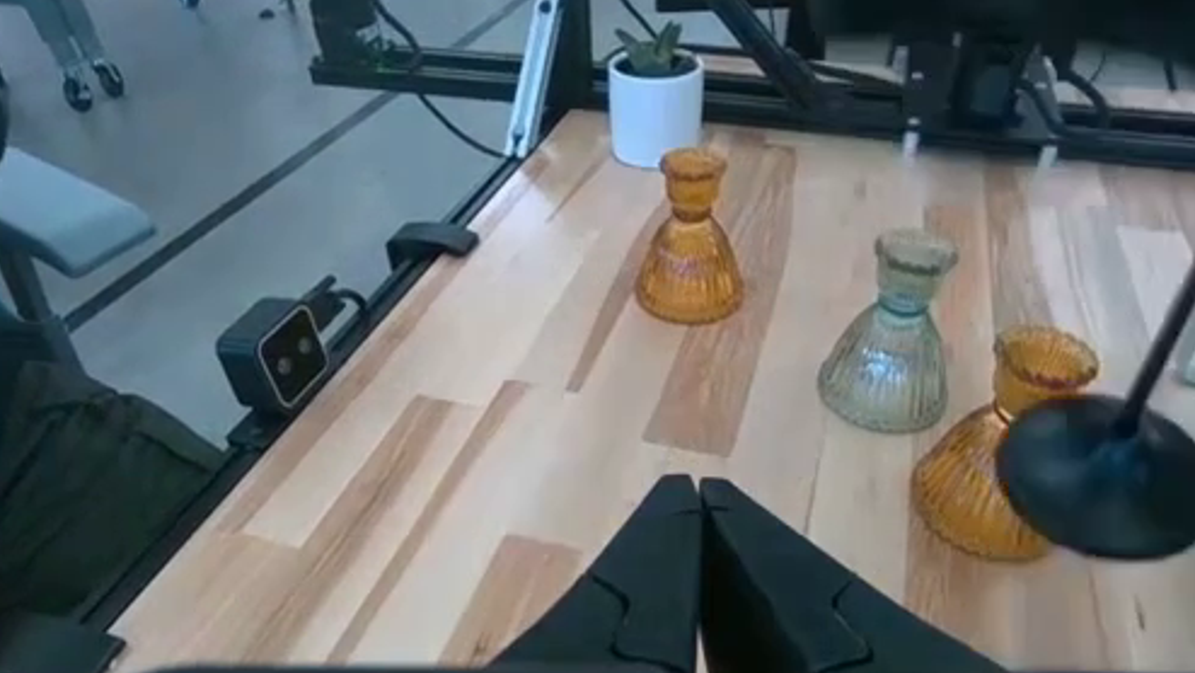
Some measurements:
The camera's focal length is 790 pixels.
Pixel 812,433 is 0.000 meters above the table.
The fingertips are 0.201 meters off the table.
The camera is 0.287 meters above the table.
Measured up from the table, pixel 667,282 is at 0.018 meters.
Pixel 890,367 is 0.029 meters above the table.
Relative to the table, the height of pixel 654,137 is 0.024 meters.
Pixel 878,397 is 0.016 meters above the table.
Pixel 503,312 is 0.000 meters above the table.
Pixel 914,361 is 0.032 meters above the table.
